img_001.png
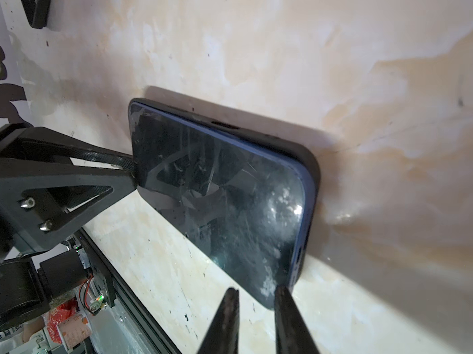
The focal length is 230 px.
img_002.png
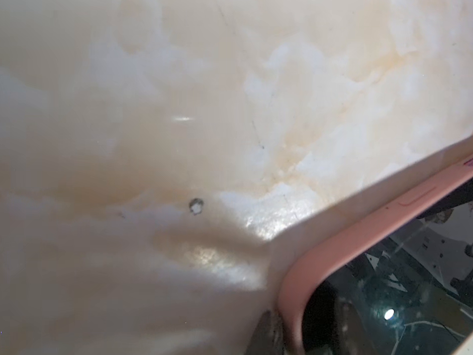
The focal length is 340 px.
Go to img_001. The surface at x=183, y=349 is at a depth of 25.6 centimetres.
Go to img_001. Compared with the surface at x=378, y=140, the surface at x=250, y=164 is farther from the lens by 2.1 centimetres.
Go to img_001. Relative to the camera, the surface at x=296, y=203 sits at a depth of 8.4 centimetres.
